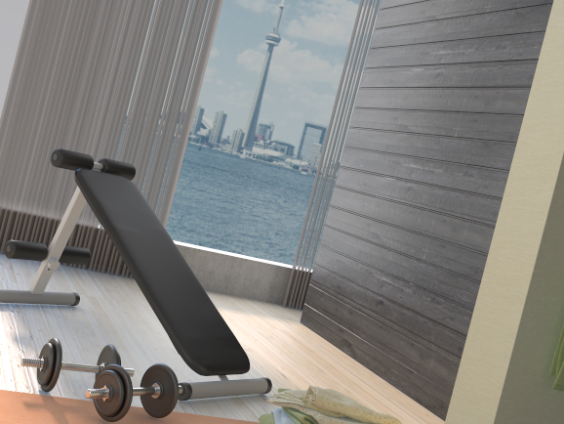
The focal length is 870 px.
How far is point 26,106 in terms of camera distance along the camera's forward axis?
5168mm

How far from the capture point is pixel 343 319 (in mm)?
4907

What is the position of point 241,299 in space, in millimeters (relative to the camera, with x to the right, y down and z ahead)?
(-268, 580, 5785)

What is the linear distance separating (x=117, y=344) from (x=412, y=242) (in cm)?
157

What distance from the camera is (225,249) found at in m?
35.4

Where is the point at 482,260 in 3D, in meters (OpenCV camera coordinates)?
(0.89, 0.21, 3.80)

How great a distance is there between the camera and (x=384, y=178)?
4817 mm

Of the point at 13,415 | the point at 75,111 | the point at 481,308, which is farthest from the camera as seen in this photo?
the point at 75,111

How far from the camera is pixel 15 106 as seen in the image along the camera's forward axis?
517 centimetres

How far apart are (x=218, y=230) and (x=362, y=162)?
30511 millimetres

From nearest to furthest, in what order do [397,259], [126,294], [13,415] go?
[13,415] → [397,259] → [126,294]

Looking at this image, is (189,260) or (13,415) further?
(189,260)

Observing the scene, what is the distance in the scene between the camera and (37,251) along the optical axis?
3.97 m

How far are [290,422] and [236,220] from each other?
32552 mm

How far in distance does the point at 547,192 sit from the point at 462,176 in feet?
6.57

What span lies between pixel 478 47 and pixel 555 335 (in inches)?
92.8

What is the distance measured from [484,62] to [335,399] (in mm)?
2016

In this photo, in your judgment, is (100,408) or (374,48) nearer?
(100,408)

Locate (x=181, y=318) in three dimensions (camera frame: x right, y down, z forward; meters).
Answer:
(-0.39, 0.41, 3.39)

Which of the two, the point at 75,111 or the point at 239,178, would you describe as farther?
the point at 239,178

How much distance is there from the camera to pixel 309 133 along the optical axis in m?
34.8

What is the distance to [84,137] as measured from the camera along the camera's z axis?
5.31 m

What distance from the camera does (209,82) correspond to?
35.5 metres
